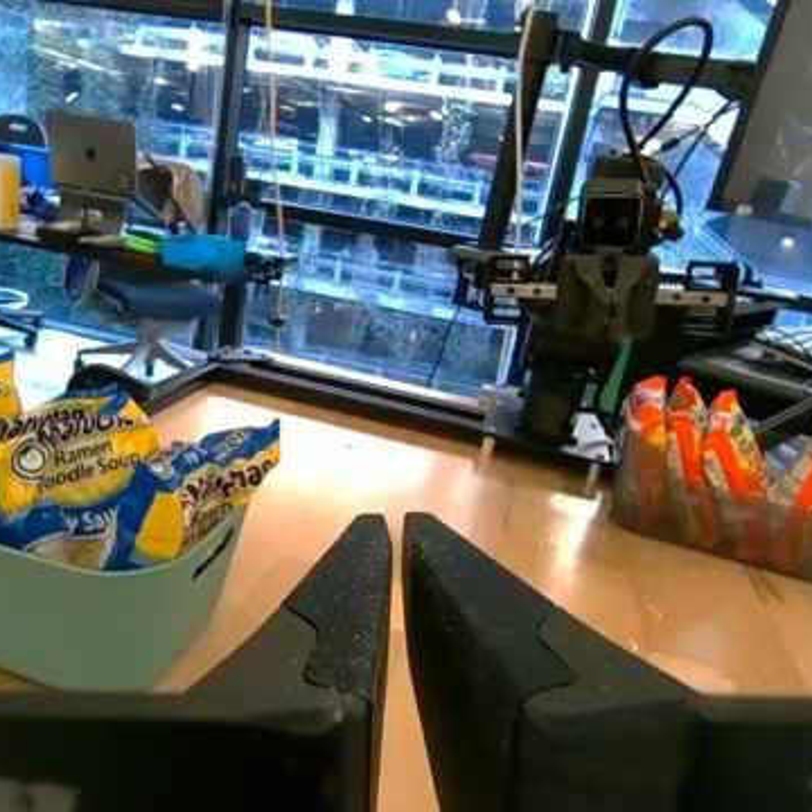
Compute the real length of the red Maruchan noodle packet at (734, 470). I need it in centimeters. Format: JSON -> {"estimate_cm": 15.0}
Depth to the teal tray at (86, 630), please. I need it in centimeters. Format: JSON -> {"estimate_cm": 32.9}
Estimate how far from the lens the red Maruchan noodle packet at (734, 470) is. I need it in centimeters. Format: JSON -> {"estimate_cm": 58.4}
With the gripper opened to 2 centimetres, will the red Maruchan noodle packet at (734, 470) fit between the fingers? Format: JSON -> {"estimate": false}
